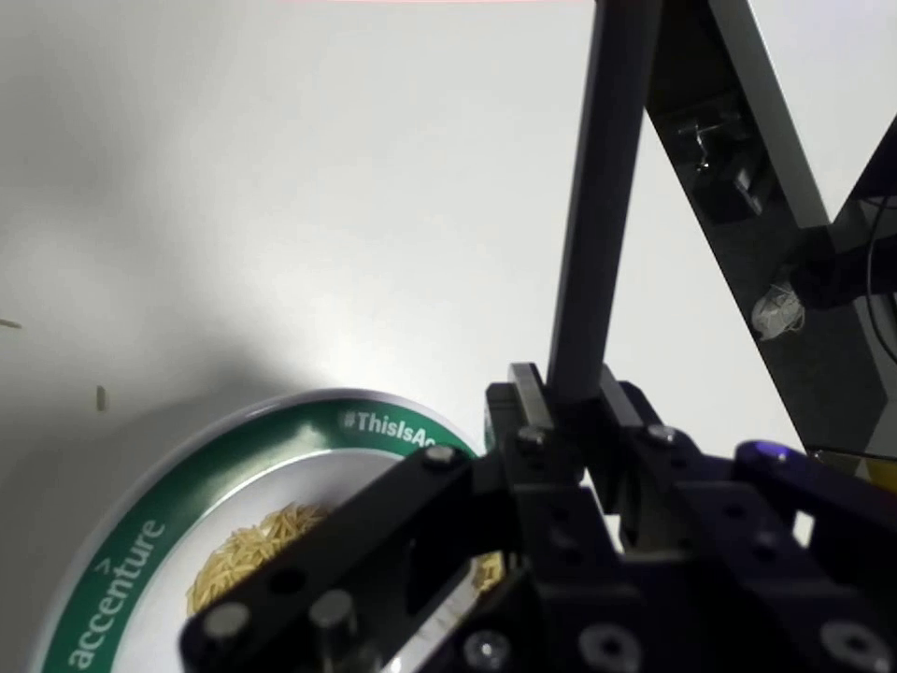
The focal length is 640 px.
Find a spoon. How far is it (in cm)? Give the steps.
Position in the image: (606, 188)
Edges: (571, 197), (628, 205)
Span in the image = sqrt((628 - 571)**2 + (205 - 197)**2) = 58 px
Real span ~ 1.2 cm
Depth = focal length * real span / span in the image = 640 * 1.2 / 58 = 13.2 cm
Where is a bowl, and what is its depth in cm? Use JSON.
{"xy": [240, 467], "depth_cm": 18.3}
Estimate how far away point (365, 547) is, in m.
0.097
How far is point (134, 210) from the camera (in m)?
0.213
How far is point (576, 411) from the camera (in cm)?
15.1
